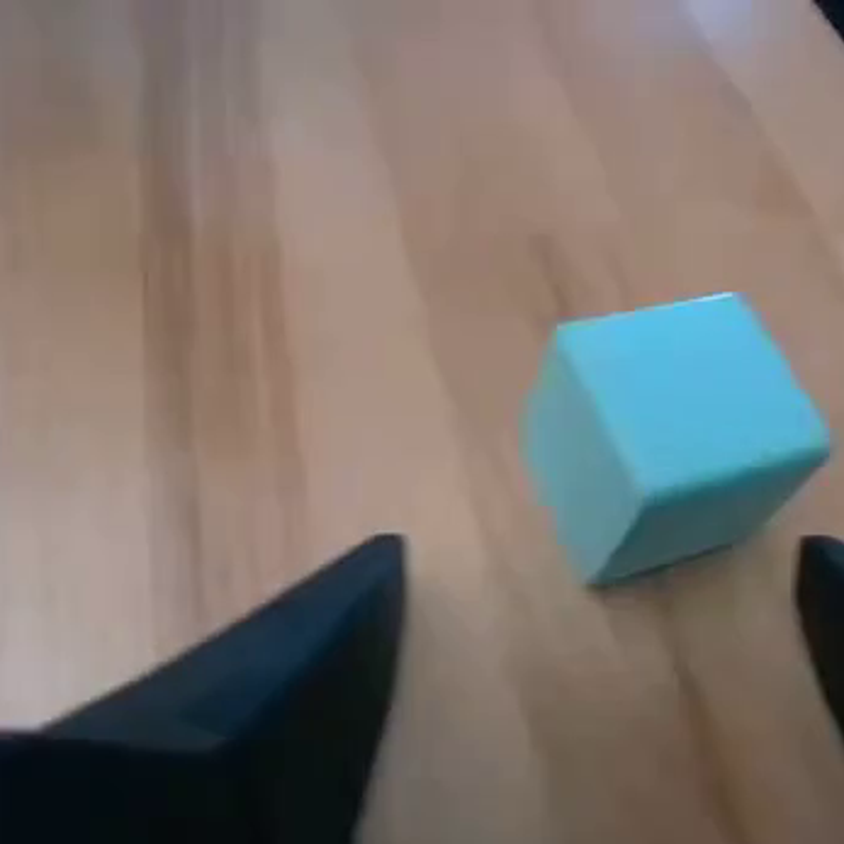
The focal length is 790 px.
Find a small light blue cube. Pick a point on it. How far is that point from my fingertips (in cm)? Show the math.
Where the fingertips would meet: at (597, 583), depth ≈ 11.0 cm
Small light blue cube: at (677, 434), depth ≈ 9.9 cm
Ahead = object depth - fingertip depth = 9.9 - 11.0 = -1.1 cm
Right of the fingertips ≈ 0.9 cm
Down from the fingertips ≈ -2.0 cm
Distance = √(ahead² + right² + down²) = √((-1.1)² + 0.9² + (-2.0)²) = 2.5 cm
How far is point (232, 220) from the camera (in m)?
0.146
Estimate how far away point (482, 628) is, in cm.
11.3
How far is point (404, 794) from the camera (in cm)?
10.0
